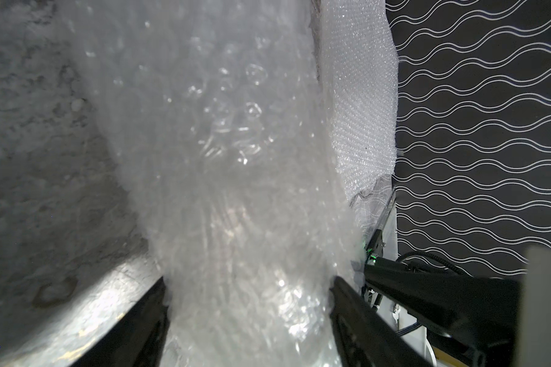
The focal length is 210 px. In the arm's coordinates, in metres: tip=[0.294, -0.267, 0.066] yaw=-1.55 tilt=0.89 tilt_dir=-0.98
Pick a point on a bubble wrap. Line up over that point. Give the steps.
Bubble wrap: pixel (358, 57)
Going straight down, the gripper lands at: (192, 255)
Error right in the picture ≈ 0.267 m
Error up in the picture ≈ 0.205 m
Picture right, in the arm's axes = (cos(yaw), sin(yaw)) = (cos(-1.55), sin(-1.55)) = (0.021, -1.000)
Picture up, in the arm's axes = (-sin(yaw), cos(yaw)) = (1.000, 0.021)
Move = error right × picture right + error up × picture up = 0.267 × (0.021, -1.000) + 0.205 × (1.000, 0.021) = (0.211, -0.263) m
Goal = tip + move = (0.294, -0.267) + (0.211, -0.263) = (0.505, -0.530) m
Distance to move = √(0.211² + (-0.263)²) = 0.337 m
Lined up before the move (within 0.02 m)? 0.337 ≥ 0.02, so no
